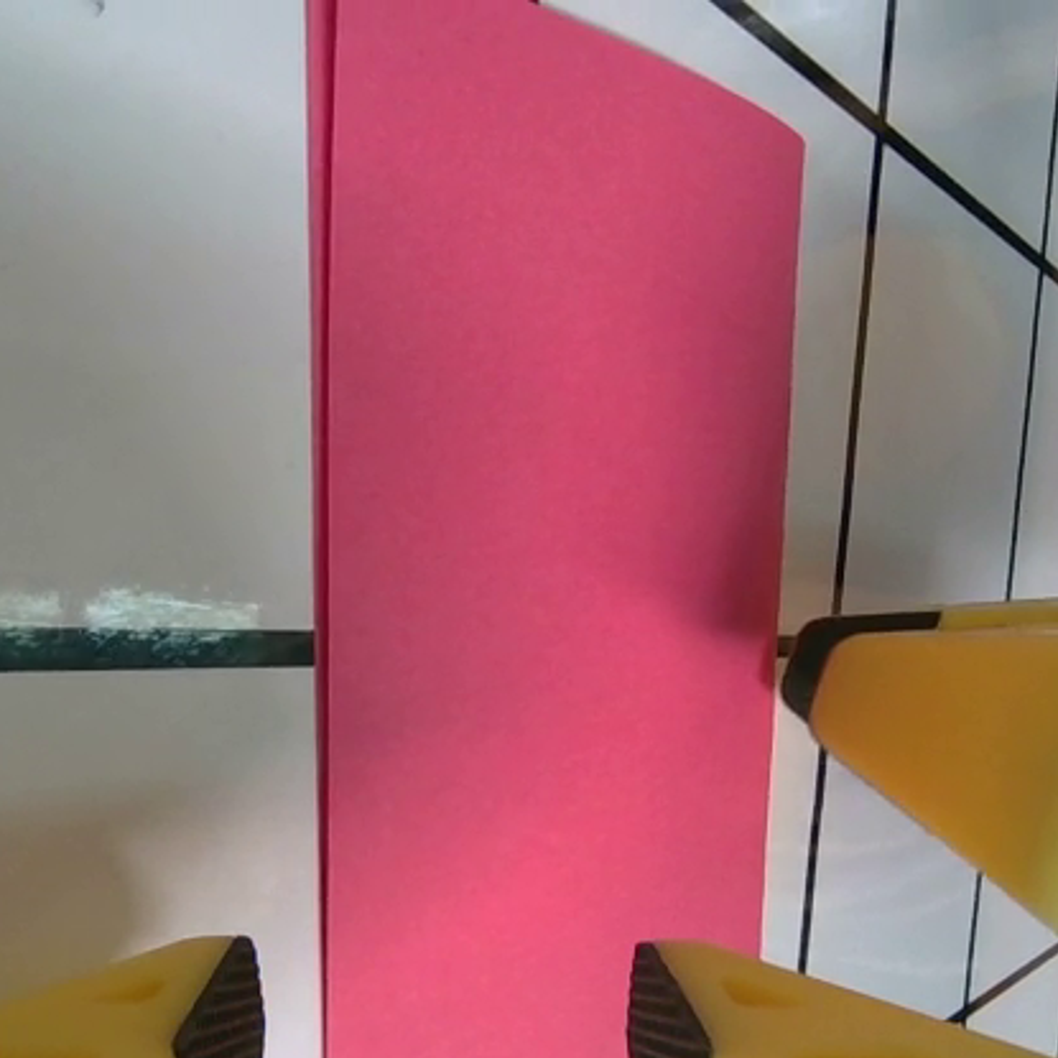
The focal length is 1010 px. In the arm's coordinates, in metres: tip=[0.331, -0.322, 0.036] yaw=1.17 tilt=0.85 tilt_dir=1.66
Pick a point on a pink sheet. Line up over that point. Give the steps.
Pink sheet: pixel (551, 587)
Going straight down, the gripper lands at: (281, 910)
Gap right in the image ≈ 0.046 m
Gap up in the image ≈ 0.033 m
Image right, in the arm's axes = (cos(yaw), sin(yaw)) = (cos(1.17), sin(1.17)) = (0.390, 0.921)
Image up, in the arm's axes = (-sin(yaw), cos(yaw)) = (-0.921, 0.390)
Move = gap right * image right + gap up * image up = 0.046 * (0.390, 0.921) + 0.033 * (-0.921, 0.390) = (-0.012, 0.055) m
Goal = tip + move = (0.331, -0.322) + (-0.012, 0.055) = (0.319, -0.267) m
Distance to move = sqrt((-0.012)^2 + 0.055^2) = 0.056 m
Lined up before the move (within 0.02 m)? 0.056 >= 0.02, so no
